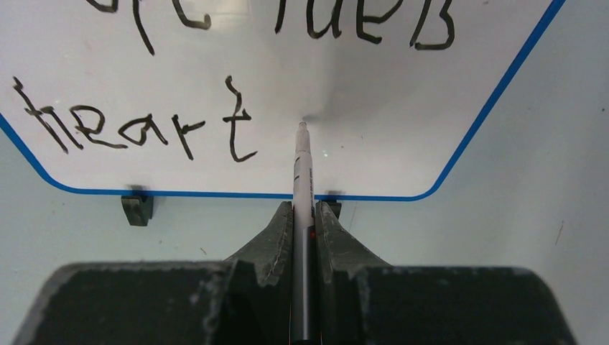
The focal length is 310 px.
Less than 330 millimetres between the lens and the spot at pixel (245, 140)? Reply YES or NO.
YES
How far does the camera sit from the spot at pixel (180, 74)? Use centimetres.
around 16.6 centimetres
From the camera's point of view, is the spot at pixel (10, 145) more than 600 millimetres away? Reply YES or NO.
NO
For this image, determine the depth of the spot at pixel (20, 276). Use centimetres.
around 24.6 centimetres
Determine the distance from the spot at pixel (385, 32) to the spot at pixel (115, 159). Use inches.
around 7.4 inches
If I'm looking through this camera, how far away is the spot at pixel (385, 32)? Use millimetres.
around 155 millimetres
